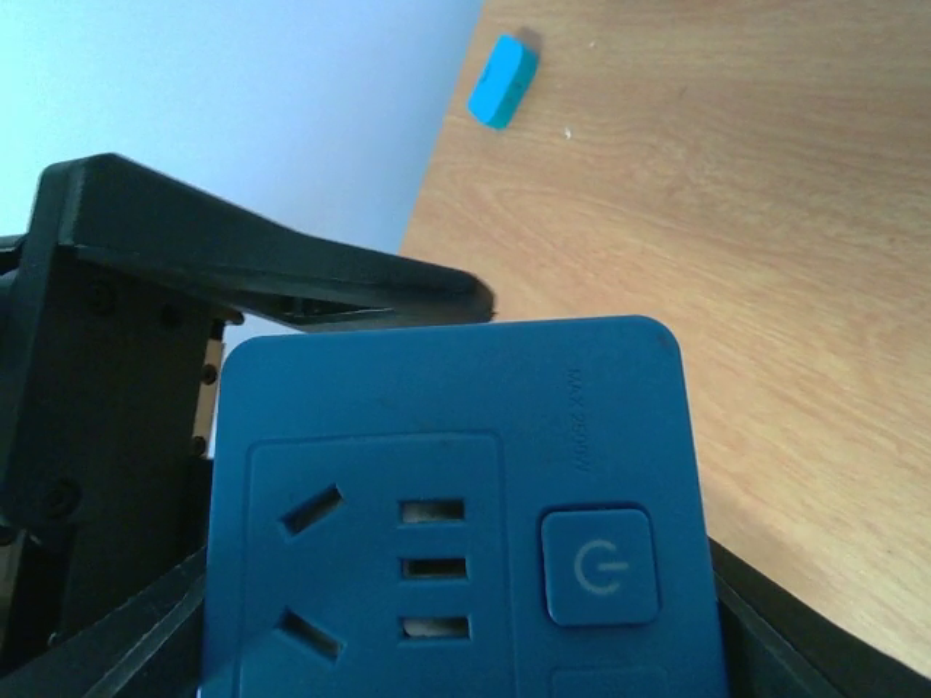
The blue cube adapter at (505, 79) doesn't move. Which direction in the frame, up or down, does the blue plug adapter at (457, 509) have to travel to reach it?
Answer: up
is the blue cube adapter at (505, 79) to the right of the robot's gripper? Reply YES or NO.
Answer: YES
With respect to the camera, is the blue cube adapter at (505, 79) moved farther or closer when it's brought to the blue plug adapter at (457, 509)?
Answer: closer
